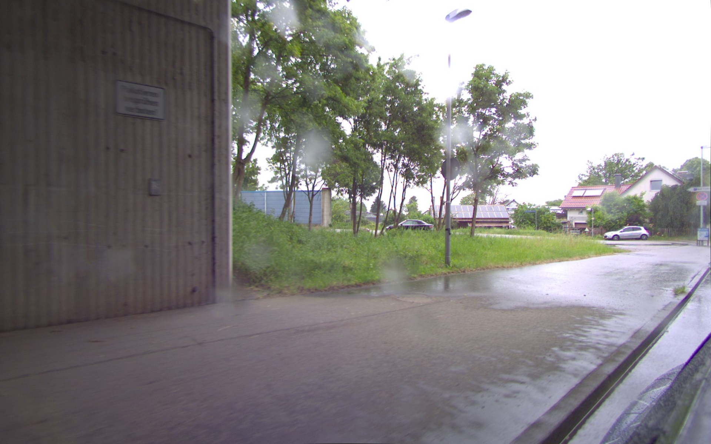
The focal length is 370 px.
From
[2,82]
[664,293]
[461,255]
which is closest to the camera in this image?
[2,82]

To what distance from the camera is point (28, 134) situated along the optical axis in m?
4.25

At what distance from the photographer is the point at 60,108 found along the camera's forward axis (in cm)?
442

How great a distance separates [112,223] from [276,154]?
25.8 m

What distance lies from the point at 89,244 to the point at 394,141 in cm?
1378

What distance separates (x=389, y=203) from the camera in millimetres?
19689

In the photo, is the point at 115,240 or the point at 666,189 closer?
the point at 115,240

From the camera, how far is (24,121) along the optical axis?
421 cm

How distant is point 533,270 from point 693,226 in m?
45.7

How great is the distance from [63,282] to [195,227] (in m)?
1.64

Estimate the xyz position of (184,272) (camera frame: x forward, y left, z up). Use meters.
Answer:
(5.26, 2.37, -0.75)

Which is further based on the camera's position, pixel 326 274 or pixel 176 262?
pixel 326 274

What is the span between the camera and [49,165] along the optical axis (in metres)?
4.35

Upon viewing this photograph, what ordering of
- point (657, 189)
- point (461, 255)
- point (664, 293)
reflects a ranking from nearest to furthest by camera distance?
point (664, 293) < point (461, 255) < point (657, 189)

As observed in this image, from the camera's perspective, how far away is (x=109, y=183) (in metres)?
4.73

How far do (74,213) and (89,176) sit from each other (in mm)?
467

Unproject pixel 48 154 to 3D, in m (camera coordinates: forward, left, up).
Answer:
(4.35, 3.58, 0.72)

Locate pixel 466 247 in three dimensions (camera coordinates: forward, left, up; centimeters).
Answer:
(1227, -386, -96)

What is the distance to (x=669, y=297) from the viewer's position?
6.73 meters

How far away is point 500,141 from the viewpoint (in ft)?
67.1

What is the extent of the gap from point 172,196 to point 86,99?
4.88 ft

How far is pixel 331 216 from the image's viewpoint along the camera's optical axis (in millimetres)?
44611

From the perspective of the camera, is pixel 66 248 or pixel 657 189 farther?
pixel 657 189
